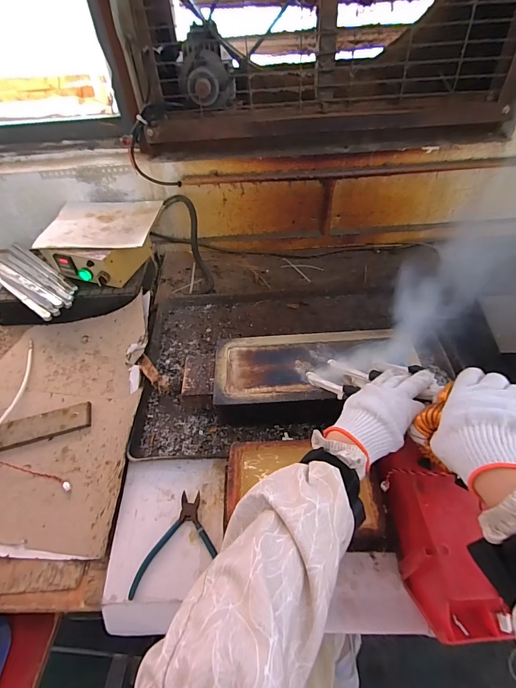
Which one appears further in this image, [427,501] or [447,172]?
[447,172]

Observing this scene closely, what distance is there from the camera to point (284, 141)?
0.836m

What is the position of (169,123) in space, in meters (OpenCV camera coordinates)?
(-0.197, -0.489, 0.801)

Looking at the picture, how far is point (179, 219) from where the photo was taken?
0.973 meters

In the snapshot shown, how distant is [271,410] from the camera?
24.67 inches

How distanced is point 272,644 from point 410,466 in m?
0.316

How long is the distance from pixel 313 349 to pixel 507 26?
2.430ft

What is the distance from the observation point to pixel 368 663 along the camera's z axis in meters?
1.084

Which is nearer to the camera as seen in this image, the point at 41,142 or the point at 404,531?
the point at 404,531

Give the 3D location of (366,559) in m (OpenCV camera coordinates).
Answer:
(0.146, 0.290, 0.487)

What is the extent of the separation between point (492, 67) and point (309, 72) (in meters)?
0.378

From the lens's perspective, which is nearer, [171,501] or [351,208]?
[171,501]

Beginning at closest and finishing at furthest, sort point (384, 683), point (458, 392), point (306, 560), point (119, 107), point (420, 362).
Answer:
point (306, 560) < point (458, 392) < point (420, 362) < point (119, 107) < point (384, 683)

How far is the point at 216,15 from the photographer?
875 mm

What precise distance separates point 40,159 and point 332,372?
89.8 centimetres

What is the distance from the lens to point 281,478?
0.347m

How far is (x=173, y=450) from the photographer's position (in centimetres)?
61.0

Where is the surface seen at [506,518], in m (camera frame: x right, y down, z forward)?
(0.189, 0.133, 0.276)

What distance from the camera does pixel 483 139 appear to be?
85.8cm

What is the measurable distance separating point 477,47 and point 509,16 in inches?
2.61

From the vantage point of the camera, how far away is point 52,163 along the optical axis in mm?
901

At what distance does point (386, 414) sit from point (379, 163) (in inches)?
27.50

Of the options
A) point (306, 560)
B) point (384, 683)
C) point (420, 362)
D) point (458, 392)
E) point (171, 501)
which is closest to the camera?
point (306, 560)
